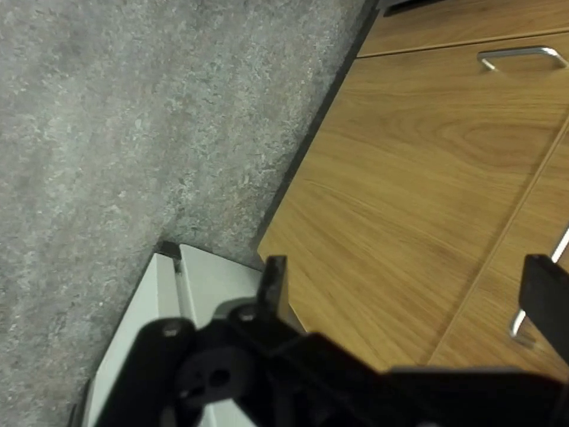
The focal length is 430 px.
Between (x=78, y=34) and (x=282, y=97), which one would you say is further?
(x=282, y=97)

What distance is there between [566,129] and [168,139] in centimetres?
80.0

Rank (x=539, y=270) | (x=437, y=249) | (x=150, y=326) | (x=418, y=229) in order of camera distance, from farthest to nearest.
(x=418, y=229) > (x=437, y=249) > (x=539, y=270) > (x=150, y=326)

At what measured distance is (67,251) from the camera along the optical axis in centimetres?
100.2

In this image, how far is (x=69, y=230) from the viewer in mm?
989

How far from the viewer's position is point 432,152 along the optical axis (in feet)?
1.720

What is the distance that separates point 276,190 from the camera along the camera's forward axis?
3.532ft

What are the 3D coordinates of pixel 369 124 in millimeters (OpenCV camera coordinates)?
(141, -147, 711)

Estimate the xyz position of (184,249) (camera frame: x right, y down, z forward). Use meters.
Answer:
(-0.227, 0.082, 1.011)

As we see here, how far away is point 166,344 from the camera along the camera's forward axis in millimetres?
104

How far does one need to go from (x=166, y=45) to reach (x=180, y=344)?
0.927 meters

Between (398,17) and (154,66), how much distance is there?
503 mm

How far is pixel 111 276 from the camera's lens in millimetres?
1044

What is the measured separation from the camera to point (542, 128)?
384 mm

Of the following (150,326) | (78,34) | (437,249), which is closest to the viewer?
(150,326)

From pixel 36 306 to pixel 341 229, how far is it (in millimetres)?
760

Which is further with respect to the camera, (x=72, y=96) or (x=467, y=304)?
(x=72, y=96)

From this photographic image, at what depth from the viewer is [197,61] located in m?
0.946

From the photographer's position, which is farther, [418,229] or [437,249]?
[418,229]

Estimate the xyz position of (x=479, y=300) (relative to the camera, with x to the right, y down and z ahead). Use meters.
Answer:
(0.174, 0.078, 0.376)

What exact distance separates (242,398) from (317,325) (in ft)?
1.677

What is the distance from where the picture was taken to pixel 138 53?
0.914 meters
